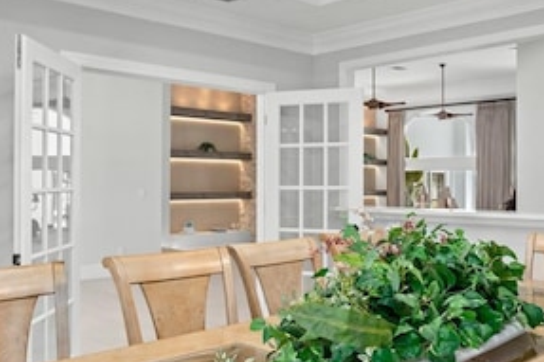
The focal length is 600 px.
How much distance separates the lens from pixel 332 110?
4649 millimetres

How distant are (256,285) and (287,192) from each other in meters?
2.44

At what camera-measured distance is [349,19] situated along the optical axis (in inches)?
177

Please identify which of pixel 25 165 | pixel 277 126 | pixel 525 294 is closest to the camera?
pixel 525 294

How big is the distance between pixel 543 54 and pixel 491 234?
1.92 metres

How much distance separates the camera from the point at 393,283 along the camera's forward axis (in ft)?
4.45

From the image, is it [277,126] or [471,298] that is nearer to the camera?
[471,298]

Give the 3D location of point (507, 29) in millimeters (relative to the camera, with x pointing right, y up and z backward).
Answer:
(1523, 977, -3830)

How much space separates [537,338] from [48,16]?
3176 mm

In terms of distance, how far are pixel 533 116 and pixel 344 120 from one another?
1781 millimetres

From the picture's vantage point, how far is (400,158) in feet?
36.3

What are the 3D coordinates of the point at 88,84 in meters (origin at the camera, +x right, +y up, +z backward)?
(-2.27, 1.20, -7.73)

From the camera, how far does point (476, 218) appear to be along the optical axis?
404 centimetres

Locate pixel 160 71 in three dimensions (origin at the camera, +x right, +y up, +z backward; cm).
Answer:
(-74, 73, -411)

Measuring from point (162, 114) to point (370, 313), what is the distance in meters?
6.93

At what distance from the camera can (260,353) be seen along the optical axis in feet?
5.49

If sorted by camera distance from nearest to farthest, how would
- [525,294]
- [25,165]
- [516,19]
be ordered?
[525,294], [25,165], [516,19]

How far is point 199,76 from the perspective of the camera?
433 cm

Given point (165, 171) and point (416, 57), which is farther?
point (165, 171)

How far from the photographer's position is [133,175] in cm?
790

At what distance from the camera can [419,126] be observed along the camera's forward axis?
37.3ft

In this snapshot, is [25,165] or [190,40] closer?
[25,165]

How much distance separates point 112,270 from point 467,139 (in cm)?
973
